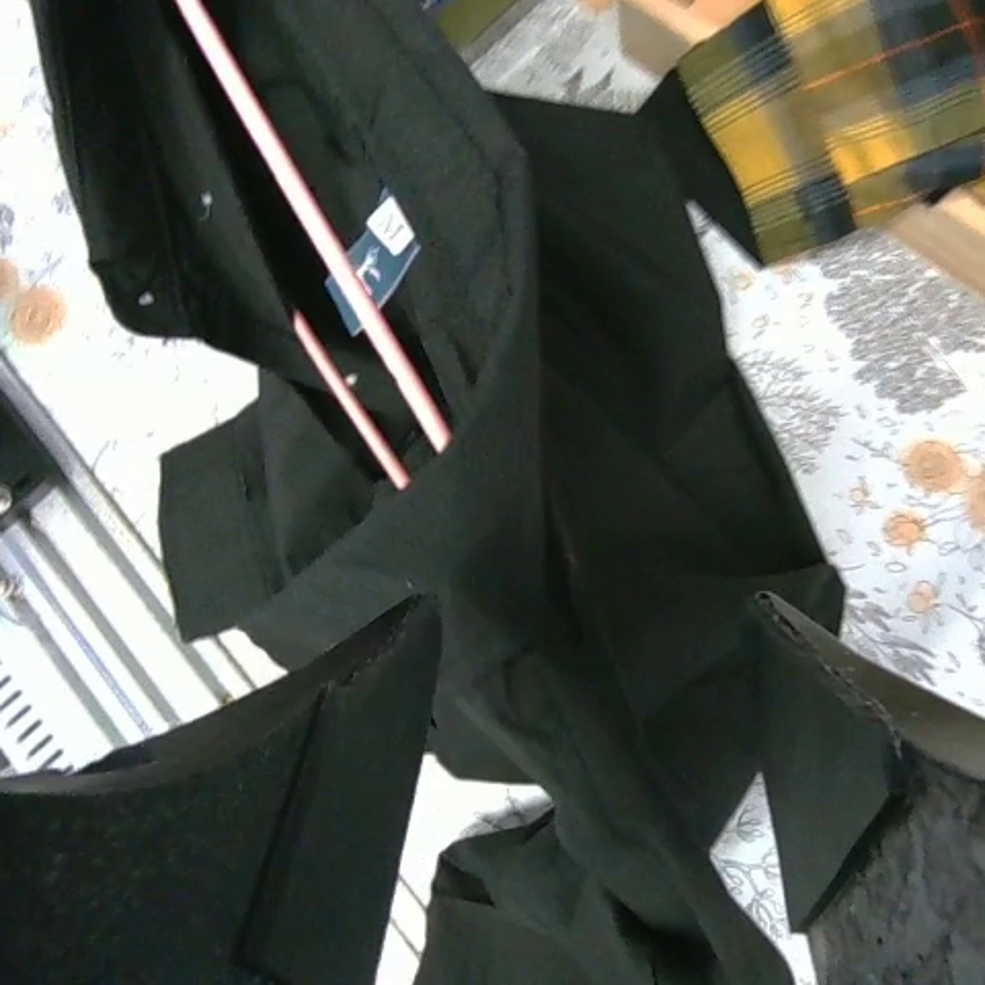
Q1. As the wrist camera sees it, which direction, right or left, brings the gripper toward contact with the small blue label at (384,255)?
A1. left

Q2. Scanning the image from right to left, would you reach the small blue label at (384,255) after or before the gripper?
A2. after

